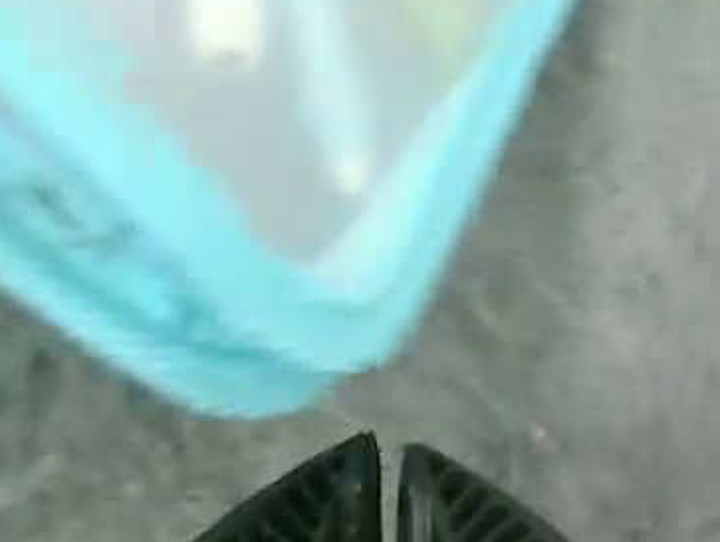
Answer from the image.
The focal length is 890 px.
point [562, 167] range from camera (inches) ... 9.1
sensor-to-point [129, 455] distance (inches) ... 8.1
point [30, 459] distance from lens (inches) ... 8.0
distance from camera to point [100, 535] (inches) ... 8.0
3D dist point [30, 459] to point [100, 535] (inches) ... 0.9
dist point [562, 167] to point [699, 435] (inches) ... 3.1
